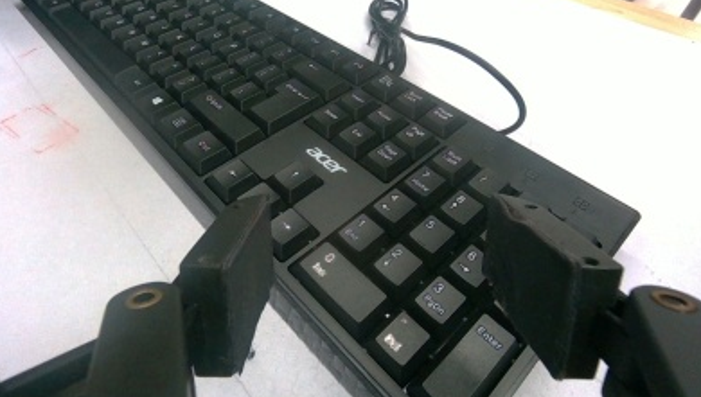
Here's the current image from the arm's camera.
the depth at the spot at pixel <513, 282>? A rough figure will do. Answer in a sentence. The depth of the spot at pixel <513, 282> is 0.09 meters.
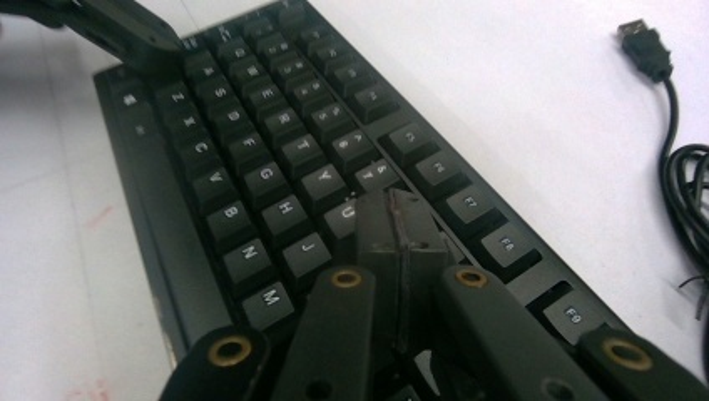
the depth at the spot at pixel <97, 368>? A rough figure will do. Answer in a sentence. The depth of the spot at pixel <97, 368> is 0.13 meters.
